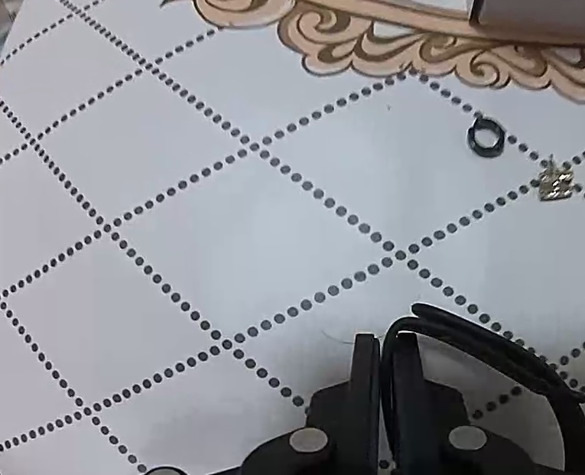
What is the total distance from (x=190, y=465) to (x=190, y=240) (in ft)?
0.253

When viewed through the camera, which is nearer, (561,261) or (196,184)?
(561,261)

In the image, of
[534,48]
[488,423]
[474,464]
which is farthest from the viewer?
[534,48]

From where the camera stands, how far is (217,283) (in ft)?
0.511

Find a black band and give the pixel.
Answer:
[491,339]

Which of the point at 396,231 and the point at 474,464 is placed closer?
the point at 474,464

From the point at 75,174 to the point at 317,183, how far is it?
99 millimetres

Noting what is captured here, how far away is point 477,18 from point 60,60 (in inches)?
7.25

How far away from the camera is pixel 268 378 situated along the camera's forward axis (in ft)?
0.481

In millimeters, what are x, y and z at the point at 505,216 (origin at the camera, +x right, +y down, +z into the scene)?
(70, -7, 144)

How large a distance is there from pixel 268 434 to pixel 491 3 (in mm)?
170

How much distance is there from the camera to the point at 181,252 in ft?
0.526

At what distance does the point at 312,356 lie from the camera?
0.479ft

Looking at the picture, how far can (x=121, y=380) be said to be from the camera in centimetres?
15.4

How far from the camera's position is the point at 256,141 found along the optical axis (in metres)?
0.164

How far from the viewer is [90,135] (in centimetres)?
17.7

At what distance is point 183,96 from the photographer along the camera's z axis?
17.3cm

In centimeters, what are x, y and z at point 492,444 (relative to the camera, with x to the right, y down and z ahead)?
(3.4, 3.8, 7.3)
